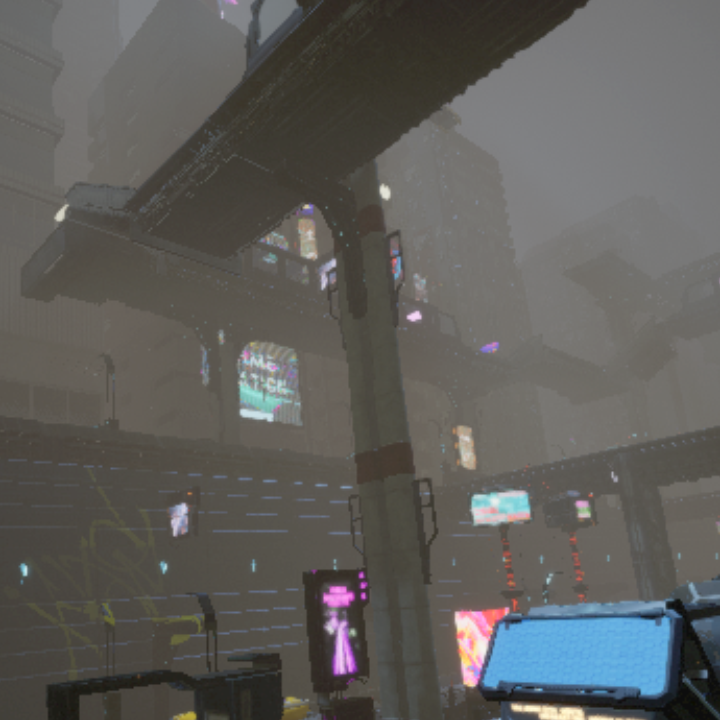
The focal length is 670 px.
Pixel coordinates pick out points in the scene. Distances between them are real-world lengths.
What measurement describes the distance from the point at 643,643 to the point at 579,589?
26.8 metres

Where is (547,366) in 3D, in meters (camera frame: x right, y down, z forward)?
(18.01, 1.21, 69.62)

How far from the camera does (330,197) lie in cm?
2540

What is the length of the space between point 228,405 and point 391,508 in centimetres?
1974

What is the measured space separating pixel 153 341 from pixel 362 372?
3054cm

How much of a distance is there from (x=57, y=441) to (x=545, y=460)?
64270 millimetres

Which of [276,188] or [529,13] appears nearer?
[529,13]

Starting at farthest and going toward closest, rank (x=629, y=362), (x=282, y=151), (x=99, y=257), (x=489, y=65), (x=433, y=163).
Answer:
(x=433, y=163) > (x=629, y=362) > (x=99, y=257) > (x=282, y=151) > (x=489, y=65)

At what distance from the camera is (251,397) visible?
167 feet

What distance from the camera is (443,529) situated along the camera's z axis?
46.4 m

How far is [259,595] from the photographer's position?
108 ft

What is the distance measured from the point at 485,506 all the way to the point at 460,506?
51.2 feet

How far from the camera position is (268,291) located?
41620mm

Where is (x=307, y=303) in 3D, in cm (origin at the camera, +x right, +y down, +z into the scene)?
(-358, -336, 4398)

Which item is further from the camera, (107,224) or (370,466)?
(107,224)

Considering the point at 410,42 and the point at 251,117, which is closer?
the point at 410,42

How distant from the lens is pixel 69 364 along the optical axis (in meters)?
48.3

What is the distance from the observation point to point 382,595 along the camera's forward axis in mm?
21962

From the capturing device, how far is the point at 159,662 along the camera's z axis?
27.0 metres

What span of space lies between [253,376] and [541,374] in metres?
33.3

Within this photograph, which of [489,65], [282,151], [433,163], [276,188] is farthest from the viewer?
[433,163]

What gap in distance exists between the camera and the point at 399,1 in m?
19.3

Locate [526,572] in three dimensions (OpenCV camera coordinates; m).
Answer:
(12.96, 17.05, 52.96)
